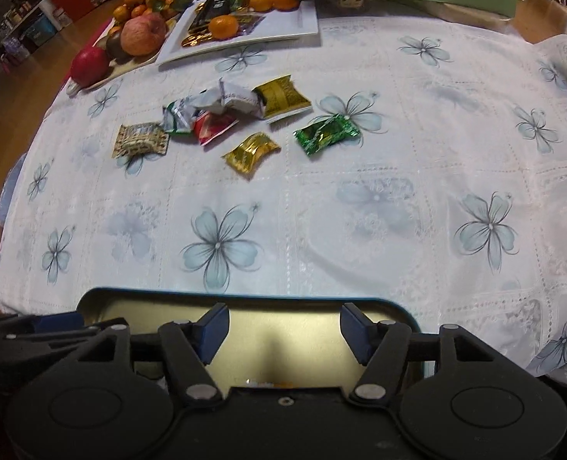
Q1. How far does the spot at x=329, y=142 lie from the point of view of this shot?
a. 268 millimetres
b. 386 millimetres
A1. a

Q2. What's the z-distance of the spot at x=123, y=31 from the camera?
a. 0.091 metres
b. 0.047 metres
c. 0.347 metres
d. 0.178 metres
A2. c

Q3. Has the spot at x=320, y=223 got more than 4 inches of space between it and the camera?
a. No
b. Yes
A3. b

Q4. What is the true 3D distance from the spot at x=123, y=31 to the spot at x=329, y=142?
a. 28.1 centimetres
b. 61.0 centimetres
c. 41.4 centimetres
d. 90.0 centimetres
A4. c

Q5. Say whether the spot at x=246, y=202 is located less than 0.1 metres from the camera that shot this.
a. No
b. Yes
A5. a

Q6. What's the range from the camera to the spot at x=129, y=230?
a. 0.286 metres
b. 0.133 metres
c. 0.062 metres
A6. a

